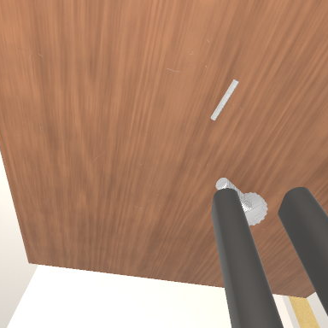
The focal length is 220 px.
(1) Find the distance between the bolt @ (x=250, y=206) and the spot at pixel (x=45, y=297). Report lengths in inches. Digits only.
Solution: 20.6
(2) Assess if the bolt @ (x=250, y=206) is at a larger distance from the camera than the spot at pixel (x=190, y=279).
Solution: no
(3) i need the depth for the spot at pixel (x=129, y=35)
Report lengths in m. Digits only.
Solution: 0.213
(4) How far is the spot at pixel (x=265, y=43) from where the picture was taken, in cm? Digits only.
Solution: 21.2
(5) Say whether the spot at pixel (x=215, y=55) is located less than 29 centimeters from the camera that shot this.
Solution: yes
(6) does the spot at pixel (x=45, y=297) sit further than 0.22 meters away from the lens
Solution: yes
